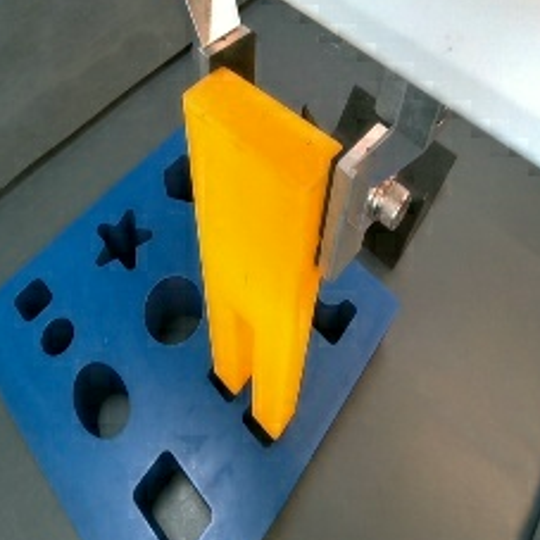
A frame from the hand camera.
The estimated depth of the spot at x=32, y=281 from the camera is 27.2 centimeters.
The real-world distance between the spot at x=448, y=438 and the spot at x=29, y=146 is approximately 44.0 centimeters.
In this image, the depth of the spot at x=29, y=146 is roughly 37.3 centimeters.
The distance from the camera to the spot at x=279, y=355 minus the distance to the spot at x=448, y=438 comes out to -12.7 centimeters.
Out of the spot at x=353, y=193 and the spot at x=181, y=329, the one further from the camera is the spot at x=181, y=329.
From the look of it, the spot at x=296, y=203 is 11.0 centimeters from the camera.
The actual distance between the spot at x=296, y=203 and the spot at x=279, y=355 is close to 6.8 centimeters.
